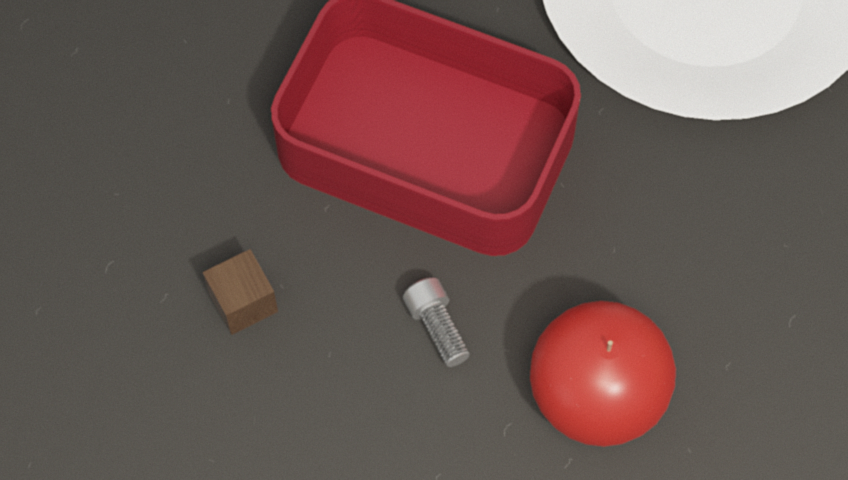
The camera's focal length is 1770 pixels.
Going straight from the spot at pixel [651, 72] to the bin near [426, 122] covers fifteen centimetres.
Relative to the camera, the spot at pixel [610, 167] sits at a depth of one hundred thirteen centimetres.
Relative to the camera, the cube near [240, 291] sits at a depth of one hundred six centimetres.
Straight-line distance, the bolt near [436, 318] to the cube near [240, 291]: twelve centimetres.
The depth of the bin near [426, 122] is one hundred fourteen centimetres.
